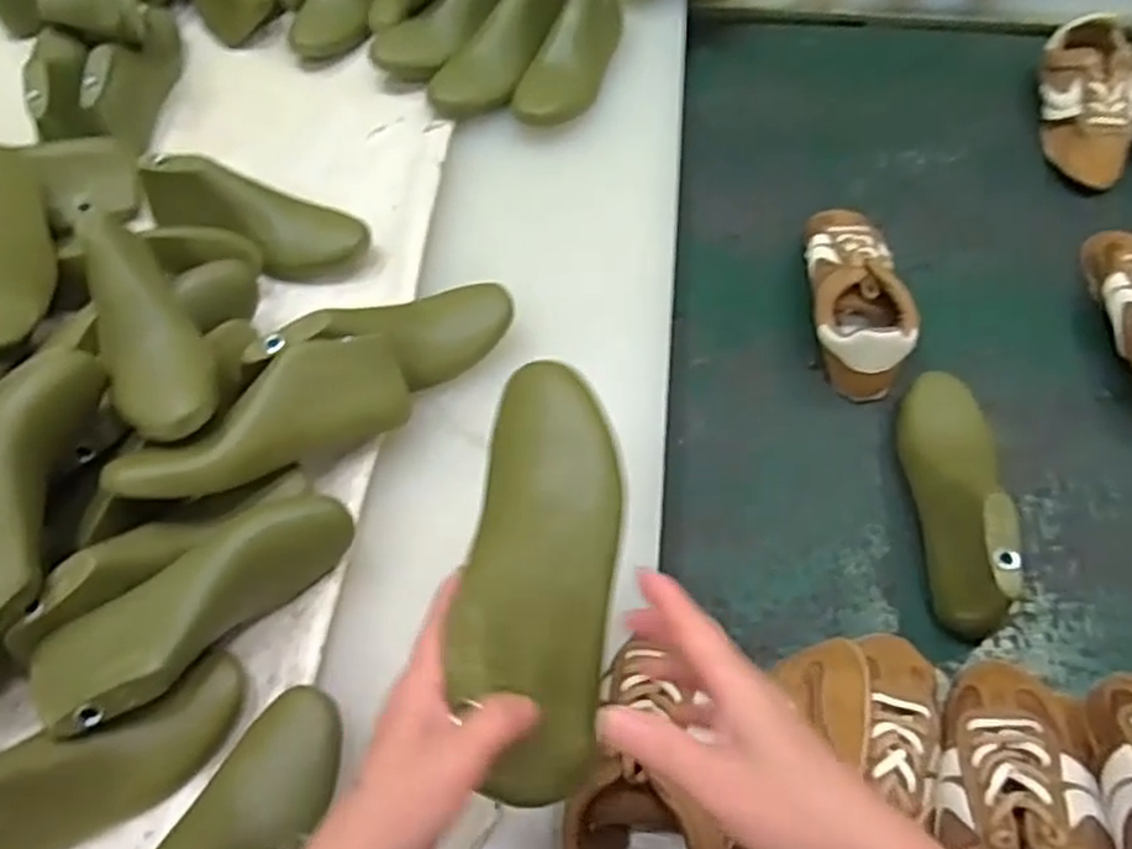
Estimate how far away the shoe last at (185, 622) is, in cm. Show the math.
Edges: (37, 708), (349, 513)
Physical size parallel to the image plane ≈ 25.5 cm
Size in pixels = sqrt((349 - 37)^2 + (708 - 513)^2) = 368 px
Focal length ≈ 820 px
Distance from the camera = focal length * physical size / size in pixels = 820 * 25.5 / 368 = 56.8 cm
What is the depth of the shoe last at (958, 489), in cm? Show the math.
Edges: (931, 371), (990, 633)
Physical size parallel to the image plane ≈ 21.3 cm
Size in pixels = sqrt((990 - 931)^2 + (633 - 371)^2) = 269 px
Distance from the camera = focal length * physical size / size in pixels = 820 * 21.3 / 269 = 64.9 cm
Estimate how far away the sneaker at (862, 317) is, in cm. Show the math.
Edges: (840, 209), (884, 397)
Physical size parallel to the image plane ≈ 18.0 cm
Size in pixels = sqrt((884 - 840)^2 + (397 - 209)^2) = 193 px
Distance from the camera = focal length * physical size / size in pixels = 820 * 18.0 / 193 = 76.5 cm
